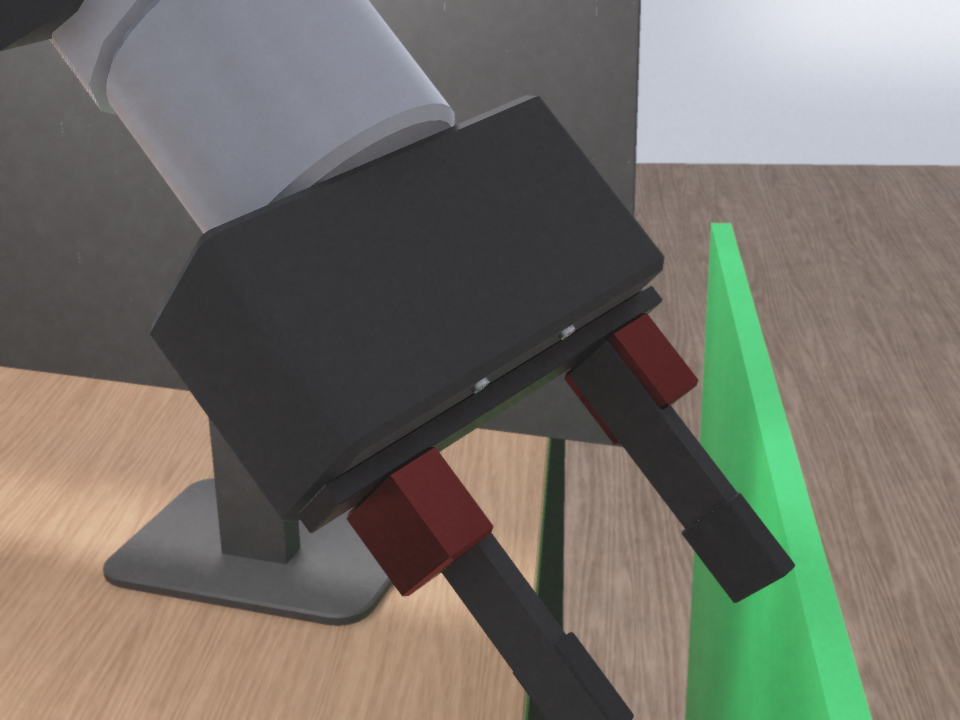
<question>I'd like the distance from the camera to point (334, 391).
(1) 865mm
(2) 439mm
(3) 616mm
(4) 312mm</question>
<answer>(4)</answer>
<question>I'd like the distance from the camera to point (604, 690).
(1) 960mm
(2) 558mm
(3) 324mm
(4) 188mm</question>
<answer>(3)</answer>
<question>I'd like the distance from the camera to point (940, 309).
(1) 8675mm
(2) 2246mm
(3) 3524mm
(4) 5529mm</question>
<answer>(3)</answer>
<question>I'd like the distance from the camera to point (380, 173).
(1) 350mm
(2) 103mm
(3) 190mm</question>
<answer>(1)</answer>
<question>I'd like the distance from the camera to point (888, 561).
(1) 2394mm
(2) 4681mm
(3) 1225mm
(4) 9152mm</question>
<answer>(1)</answer>
